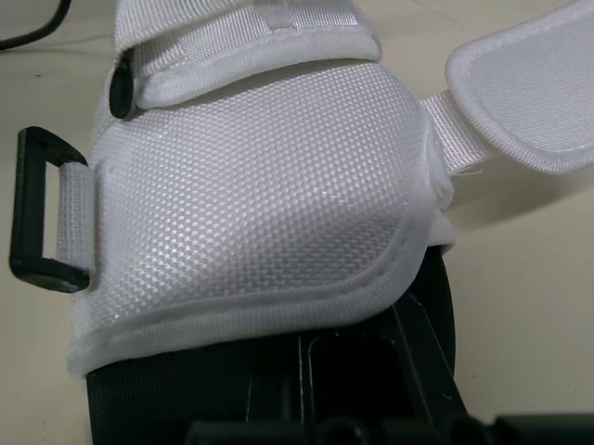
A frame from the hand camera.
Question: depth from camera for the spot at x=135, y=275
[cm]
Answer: Estimated at 6.5cm.

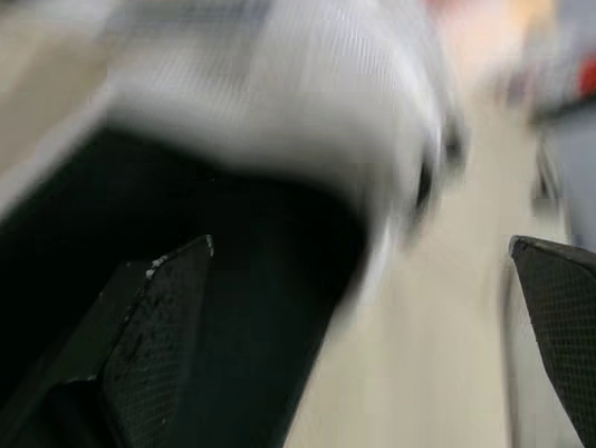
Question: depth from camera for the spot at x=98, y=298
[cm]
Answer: Estimated at 6.9cm.

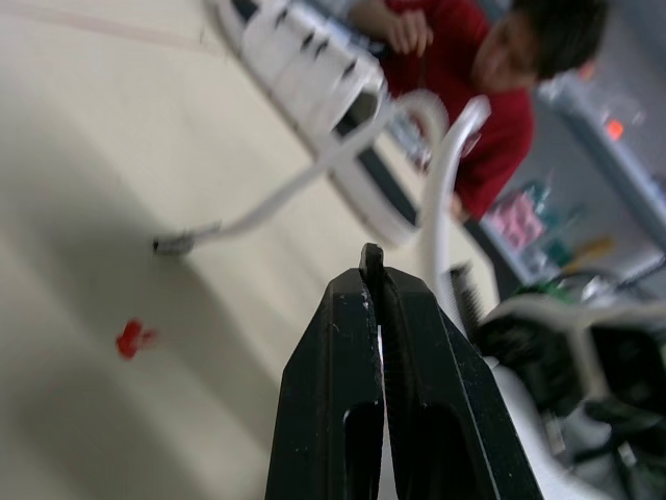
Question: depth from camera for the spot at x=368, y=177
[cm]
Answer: Estimated at 32.0cm.

